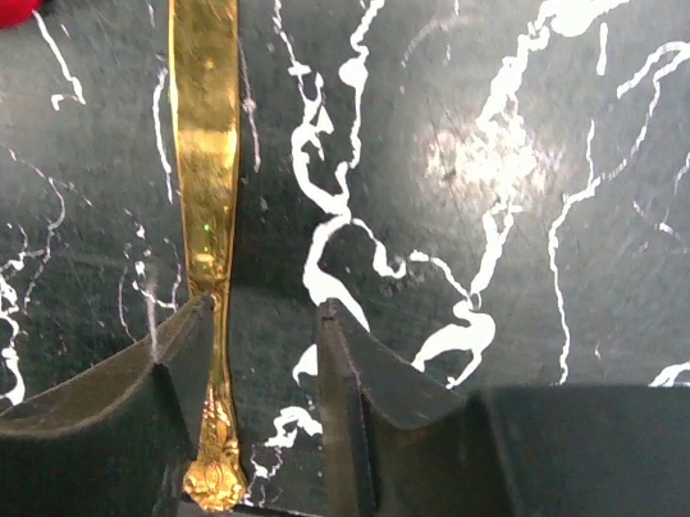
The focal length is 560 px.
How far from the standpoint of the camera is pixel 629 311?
0.596ft

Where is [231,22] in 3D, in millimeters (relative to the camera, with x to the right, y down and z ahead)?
(-31, -63, 145)

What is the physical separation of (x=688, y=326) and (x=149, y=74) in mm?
181

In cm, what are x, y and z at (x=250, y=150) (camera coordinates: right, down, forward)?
(-2.8, -3.2, 16.1)

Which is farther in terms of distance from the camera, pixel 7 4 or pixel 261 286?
pixel 261 286

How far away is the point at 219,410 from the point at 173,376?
108mm

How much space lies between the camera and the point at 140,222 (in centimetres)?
17.3

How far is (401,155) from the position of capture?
16.1cm

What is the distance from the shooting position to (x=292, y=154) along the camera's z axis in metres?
0.161

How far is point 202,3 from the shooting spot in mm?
143

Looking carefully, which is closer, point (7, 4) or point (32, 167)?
point (7, 4)

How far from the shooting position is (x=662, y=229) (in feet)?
0.555

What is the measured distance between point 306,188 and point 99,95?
0.219 ft

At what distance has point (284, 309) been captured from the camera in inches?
7.30

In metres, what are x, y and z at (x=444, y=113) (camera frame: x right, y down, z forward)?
(0.027, -0.040, 0.155)

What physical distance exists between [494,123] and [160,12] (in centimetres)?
9.6

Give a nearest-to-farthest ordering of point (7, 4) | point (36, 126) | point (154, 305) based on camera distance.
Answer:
point (7, 4) < point (36, 126) < point (154, 305)

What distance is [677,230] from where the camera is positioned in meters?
0.169

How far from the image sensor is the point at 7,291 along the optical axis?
0.186m

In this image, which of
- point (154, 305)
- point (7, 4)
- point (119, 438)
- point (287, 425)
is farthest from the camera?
point (287, 425)

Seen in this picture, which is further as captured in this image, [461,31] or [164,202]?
[164,202]

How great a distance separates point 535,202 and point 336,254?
6.1 centimetres
